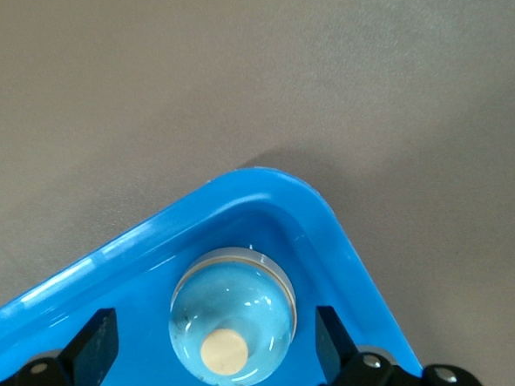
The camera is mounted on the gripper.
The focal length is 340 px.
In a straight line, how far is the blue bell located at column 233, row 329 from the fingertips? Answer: Measured at the fingertips, my distance to the blue bell located at column 233, row 329 is 0.027 m.
